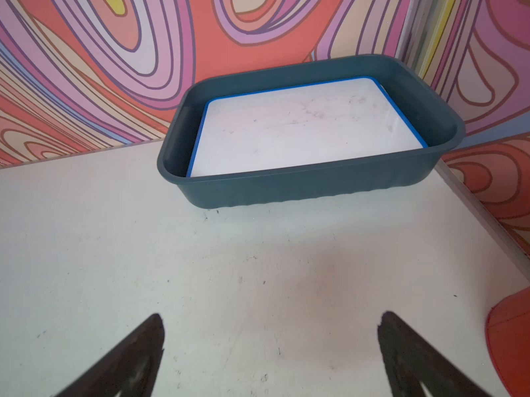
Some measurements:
> Would moving the gripper 9 centimetres in its pointing direction leave it still before the storage box at (304,187)? Write 1 for yes and 0 for no.
1
> Given the wrist camera frame, should the end effector be moved up or down to point directly at the whiteboard at (304,130)?
Up.
> How far left or right of the fingertips is the storage box at (304,187)?
Right: 3.3 centimetres.
> Would you need to slide right to line up with the whiteboard at (304,130)? Write 1 for yes and 0 for no.
1
> The whiteboard at (304,130): still ahead of the fingertips after they advance 10 centimetres in the direction they face? Write 1 for yes and 0 for no.
1
